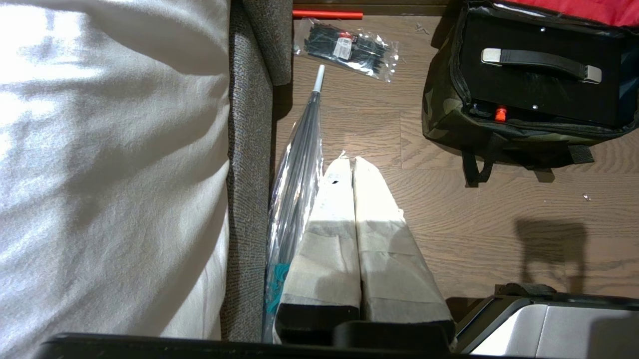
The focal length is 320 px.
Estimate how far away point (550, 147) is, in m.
0.57
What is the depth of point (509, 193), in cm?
66.4
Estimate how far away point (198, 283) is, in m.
0.26
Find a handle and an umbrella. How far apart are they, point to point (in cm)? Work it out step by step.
Handle: at (495, 56), depth ≈ 56.0 cm
Umbrella: at (300, 163), depth ≈ 66.6 cm
Gap across the image ≈ 39.2 cm
Depth gap = 66.6 - 56.0 = 10.6 cm
Straight-line distance = √(gap across the image² + depth gap²) = √(39.2² + 10.6²) = 40.6 cm
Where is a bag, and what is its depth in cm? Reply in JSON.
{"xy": [531, 88], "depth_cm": 55.4}
